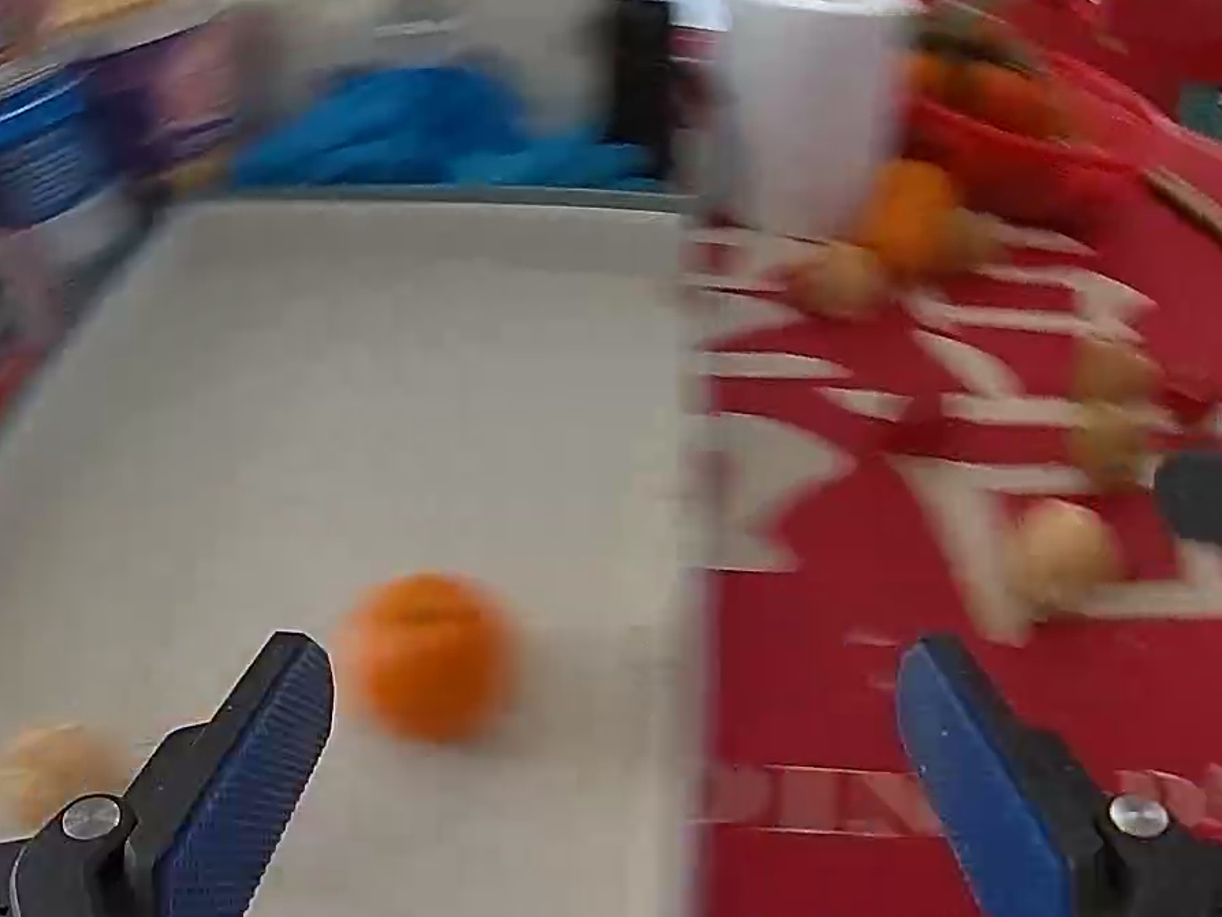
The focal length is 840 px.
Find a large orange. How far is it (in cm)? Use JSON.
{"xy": [424, 638], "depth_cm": 16.0}
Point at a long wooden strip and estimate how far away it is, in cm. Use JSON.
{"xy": [1183, 194], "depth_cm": 37.3}
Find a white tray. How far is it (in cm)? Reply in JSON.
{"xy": [309, 405], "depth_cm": 25.6}
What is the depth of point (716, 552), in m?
0.220
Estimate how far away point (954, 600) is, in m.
0.206
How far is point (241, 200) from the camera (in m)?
0.296
